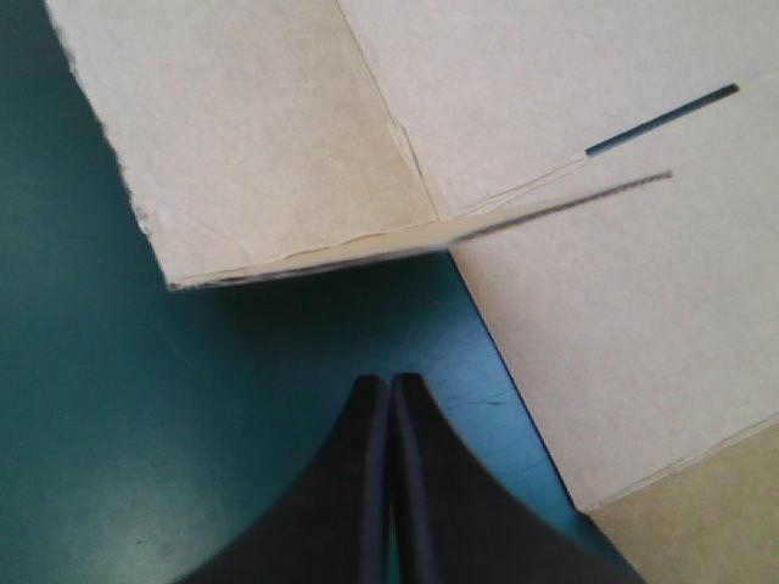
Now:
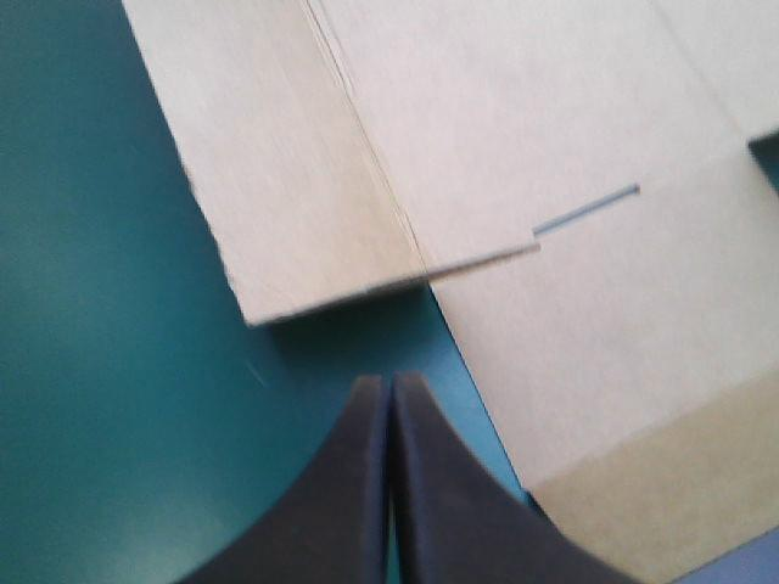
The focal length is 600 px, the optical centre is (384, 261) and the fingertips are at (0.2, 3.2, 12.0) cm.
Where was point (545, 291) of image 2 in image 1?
[606, 231]
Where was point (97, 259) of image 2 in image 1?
out of view
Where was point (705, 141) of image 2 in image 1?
out of view
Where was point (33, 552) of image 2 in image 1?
out of view
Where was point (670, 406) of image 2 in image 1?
out of view
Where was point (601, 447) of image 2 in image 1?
[694, 449]
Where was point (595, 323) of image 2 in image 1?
[679, 274]
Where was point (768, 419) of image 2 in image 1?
out of view
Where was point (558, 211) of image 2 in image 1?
[622, 119]
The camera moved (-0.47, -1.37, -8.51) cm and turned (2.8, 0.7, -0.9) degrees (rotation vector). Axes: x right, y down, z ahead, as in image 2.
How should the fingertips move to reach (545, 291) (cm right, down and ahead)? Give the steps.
In image 1: (606, 231)
Lens distortion: small
With the camera's turn undone = (606, 231) rotated by (-2.8, -0.7, 0.9) degrees = (598, 264)
Parallax in x = 598 - 545 = 53 px
Pixels from centre = 598 - 384 = 214 px
Depth = (focal length * move right - pixels from centre * move ahead) / parallax = (600 * (-0.47) - 214 * (-8.51)) / 53 = (-282 - (-1821.14)) / 53 = 1539.14 / 53 = 29.0 cm
Right of the camera = (x - centre x) * depth / focal length = (545 - 384) * 29.0 / 600 = 7.8 cm
Down from the camera = (y - centre y) * depth / focal length = (291 - 261) * 29.0 / 600 = 1.4 cm
Offset = (right, down, depth) - fingertips = (7.8, 1.4, 29.0) - (0.2, 3.2, 12.0) = (7.6, -1.8, 17.0) cm
Is that point where the fingertips would close? no
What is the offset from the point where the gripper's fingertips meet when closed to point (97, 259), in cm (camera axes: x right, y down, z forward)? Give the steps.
In image 1: out of view, so can't triangulate
Depth by eye ~ 31.1 cm
Right of the camera ~ -14.7 cm
Down from the camera ~ -0.1 cm
Offset = (right, down, depth) - fingertips = (-14.7, -0.1, 31.1) - (0.2, 3.2, 12.0) = (-14.9, -3.3, 19.1) cm
Is that point where the fingertips would close? no
